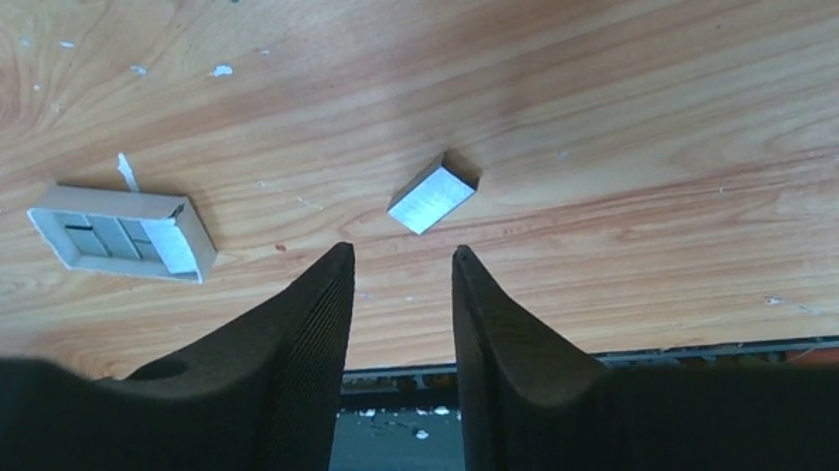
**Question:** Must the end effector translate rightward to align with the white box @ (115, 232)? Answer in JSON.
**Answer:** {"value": false}

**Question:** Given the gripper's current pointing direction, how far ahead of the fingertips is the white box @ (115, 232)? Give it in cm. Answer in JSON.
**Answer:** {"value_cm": 3.6}

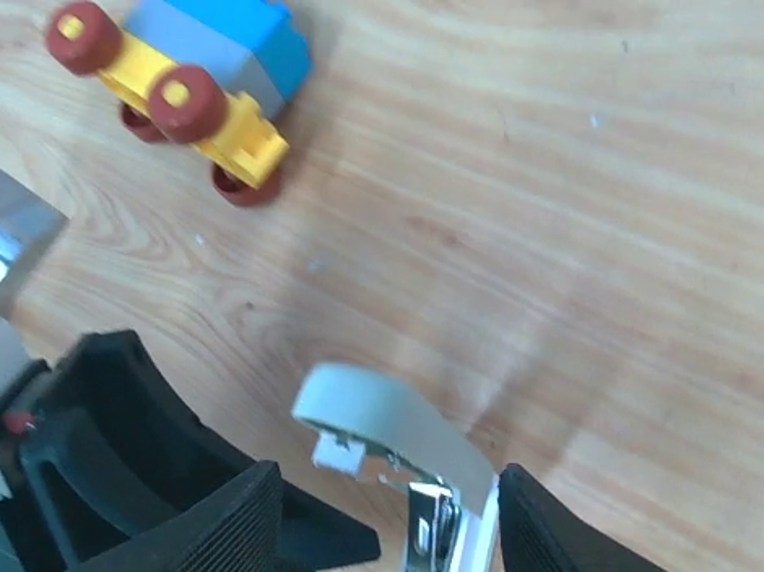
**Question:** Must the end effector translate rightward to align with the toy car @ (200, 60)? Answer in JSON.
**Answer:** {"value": false}

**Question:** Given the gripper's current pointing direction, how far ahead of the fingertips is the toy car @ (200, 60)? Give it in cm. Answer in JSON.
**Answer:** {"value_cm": 18.9}

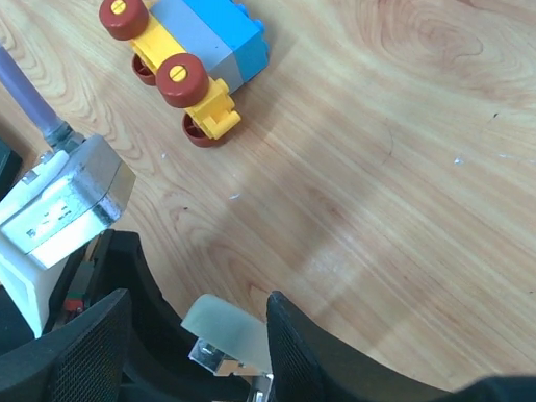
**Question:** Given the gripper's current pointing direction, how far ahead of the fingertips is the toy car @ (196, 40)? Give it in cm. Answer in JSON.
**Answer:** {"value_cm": 17.2}

